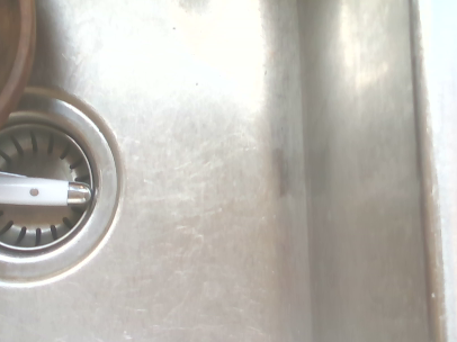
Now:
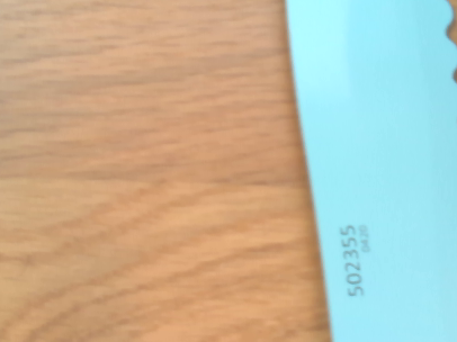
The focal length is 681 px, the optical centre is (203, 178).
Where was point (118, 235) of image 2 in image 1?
out of view
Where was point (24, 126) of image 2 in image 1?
out of view
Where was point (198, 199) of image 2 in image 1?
out of view
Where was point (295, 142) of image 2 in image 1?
out of view
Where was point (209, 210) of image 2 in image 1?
out of view
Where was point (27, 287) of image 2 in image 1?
out of view
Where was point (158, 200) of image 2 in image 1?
out of view
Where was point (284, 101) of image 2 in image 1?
out of view
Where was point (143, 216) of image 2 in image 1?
out of view
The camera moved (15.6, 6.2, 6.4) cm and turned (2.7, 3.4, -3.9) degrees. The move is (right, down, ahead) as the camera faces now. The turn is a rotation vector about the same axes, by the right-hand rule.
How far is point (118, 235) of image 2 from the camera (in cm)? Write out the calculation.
In image 1: out of view, so can't triangulate
Depth: about 15.6 cm
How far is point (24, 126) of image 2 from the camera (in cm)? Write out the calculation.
In image 1: out of view, so can't triangulate
Depth: about 15.6 cm
